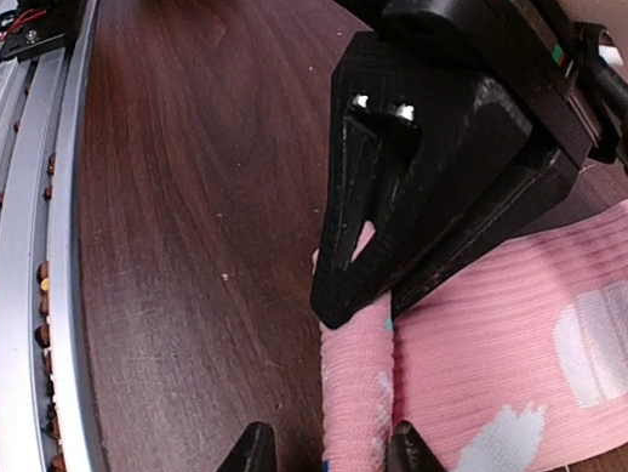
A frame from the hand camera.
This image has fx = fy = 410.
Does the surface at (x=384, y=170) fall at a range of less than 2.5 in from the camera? no
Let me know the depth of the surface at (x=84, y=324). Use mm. 132
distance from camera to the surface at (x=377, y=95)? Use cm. 10.3
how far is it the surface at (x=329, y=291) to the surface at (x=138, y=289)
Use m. 0.073
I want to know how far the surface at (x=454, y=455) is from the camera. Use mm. 104
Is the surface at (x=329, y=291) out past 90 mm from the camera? yes
